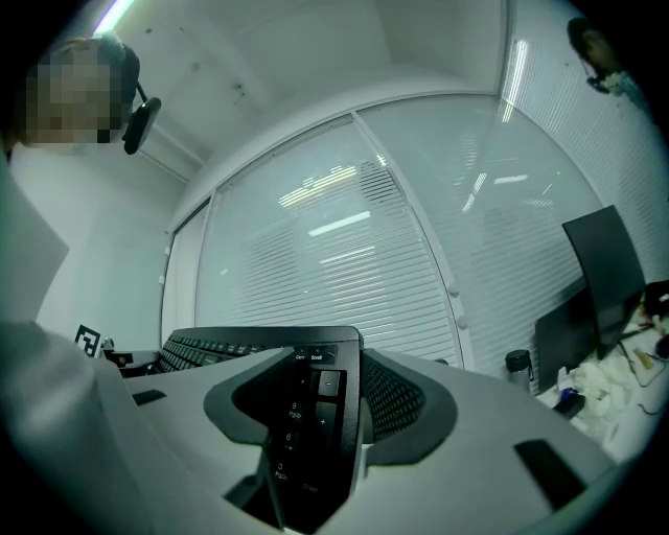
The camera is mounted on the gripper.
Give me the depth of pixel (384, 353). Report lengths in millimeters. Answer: 93 millimeters from the camera.
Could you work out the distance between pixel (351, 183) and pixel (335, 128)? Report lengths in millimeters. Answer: Estimated: 571 millimeters.
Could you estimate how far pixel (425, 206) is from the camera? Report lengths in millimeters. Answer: Looks like 464 millimeters.
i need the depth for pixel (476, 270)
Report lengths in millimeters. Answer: I'd say 365 millimeters.
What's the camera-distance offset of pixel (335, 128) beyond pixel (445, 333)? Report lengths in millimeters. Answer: by 437 millimeters
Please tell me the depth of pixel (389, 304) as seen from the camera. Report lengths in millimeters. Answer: 434 millimeters from the camera.
